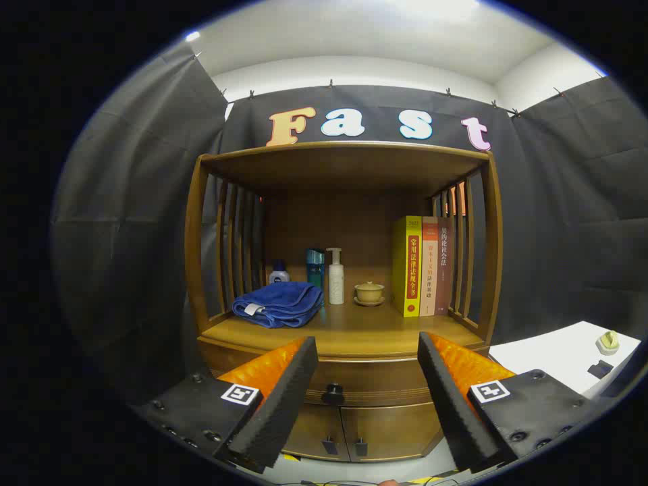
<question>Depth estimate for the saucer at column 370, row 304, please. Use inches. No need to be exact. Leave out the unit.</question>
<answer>22</answer>
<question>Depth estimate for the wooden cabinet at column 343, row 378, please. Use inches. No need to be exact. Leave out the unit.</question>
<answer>11</answer>
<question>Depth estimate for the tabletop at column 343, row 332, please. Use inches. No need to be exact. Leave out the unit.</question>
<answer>15</answer>
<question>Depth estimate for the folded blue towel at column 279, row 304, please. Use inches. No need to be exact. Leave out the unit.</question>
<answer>17</answer>
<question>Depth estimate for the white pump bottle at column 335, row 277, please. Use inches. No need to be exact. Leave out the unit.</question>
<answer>25</answer>
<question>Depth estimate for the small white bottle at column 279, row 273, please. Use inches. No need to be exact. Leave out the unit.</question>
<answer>24</answer>
